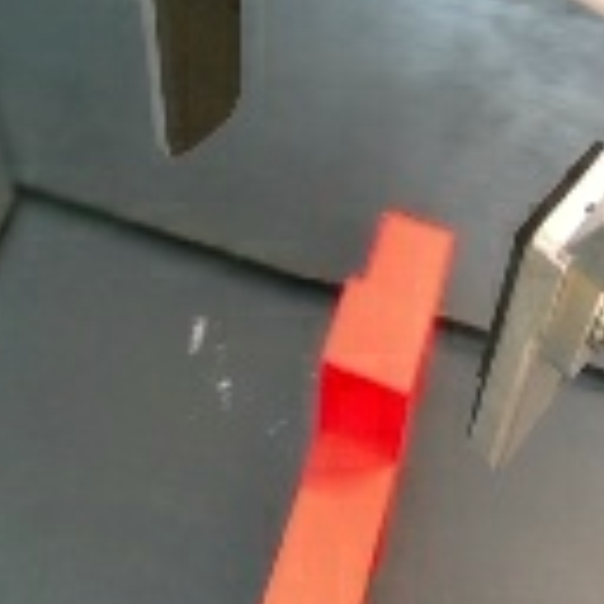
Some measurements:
Looking at this photo, what's the depth of the spot at column 318, row 224? Use cm. Answer in a sentence. I'd say 38.3 cm.
the depth at the spot at column 417, row 181? Use cm. Tell me briefly. 37.3 cm.
whats closer to the camera the spot at column 115, row 346 or the spot at column 63, row 592
Answer in a sentence. I'd say the spot at column 63, row 592.
How far off is the spot at column 129, row 464 from whoever took this picture? Use cm. Answer in a sentence. Its depth is about 33.7 cm.
Is the separation between the spot at column 238, row 436 and the camera under 68 cm? yes
Estimate how far the spot at column 115, row 346 lies from the spot at column 417, row 181 in the physical scene. Use cm. Tell me briefly. Roughly 16.3 cm in a straight line.
Check: the spot at column 375, row 148 nearer than 75 cm to camera? yes
